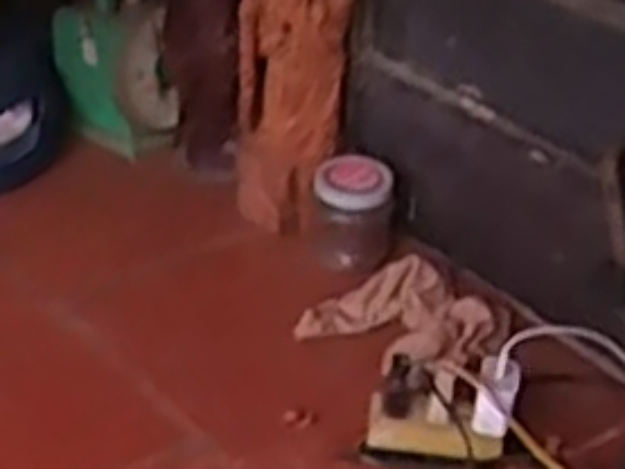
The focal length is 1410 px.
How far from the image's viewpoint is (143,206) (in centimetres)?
134.3

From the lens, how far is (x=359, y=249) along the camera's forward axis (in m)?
1.248

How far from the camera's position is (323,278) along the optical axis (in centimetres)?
123.0

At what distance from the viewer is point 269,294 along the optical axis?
121.8cm

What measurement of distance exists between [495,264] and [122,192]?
367 mm

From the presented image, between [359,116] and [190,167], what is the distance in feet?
0.655

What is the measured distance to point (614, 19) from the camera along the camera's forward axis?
1.076 meters

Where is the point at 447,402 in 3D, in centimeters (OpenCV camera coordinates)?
(9.8, 12.2, 103.7)

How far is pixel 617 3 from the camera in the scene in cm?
106.9

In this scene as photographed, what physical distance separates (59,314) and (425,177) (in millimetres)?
351

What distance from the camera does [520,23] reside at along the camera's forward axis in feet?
3.769

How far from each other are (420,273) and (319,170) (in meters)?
0.142

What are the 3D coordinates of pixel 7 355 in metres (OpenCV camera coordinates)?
(-0.246, 0.098, 1.126)

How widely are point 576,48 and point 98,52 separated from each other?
51.0 cm

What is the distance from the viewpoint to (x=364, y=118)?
128.9 centimetres

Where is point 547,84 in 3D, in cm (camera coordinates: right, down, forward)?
(19.0, -12.2, 115.8)

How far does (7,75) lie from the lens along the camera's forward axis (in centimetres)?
161.1

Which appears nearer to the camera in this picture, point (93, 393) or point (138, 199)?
point (93, 393)

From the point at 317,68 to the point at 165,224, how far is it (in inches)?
8.32
